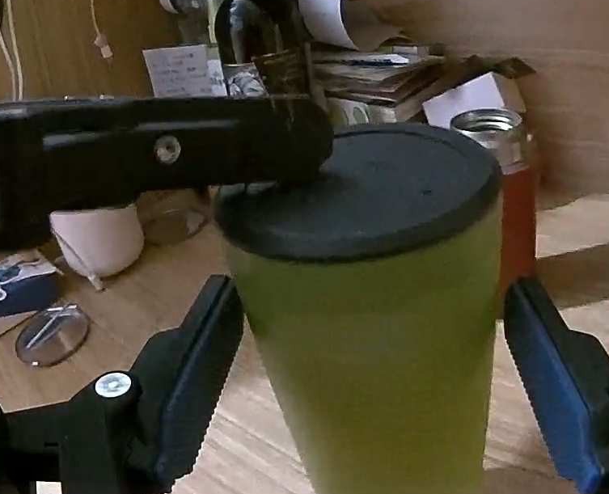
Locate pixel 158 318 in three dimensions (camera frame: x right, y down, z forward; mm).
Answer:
(-116, 59, 384)

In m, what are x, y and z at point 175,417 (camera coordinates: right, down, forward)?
(-0.023, 0.030, 0.082)

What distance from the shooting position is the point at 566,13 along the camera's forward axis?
35.9cm

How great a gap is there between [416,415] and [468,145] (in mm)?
64

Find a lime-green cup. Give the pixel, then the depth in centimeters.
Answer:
[380,355], 9.7 centimeters

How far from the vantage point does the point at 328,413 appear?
112mm

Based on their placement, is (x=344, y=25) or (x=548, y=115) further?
(x=548, y=115)

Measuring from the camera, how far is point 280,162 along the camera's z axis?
0.103 meters

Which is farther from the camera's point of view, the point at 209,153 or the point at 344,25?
the point at 344,25

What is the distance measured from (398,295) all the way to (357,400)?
3.1 cm

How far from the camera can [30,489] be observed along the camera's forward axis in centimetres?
7.7

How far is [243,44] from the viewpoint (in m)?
0.371

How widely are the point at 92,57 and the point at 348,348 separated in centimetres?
46.8

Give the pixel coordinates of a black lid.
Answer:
[360, 193]

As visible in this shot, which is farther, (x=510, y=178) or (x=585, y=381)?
(x=510, y=178)

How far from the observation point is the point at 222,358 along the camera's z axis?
108mm

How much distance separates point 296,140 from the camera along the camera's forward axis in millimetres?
104

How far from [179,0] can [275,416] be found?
404 millimetres

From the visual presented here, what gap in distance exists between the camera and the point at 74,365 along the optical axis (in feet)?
1.130
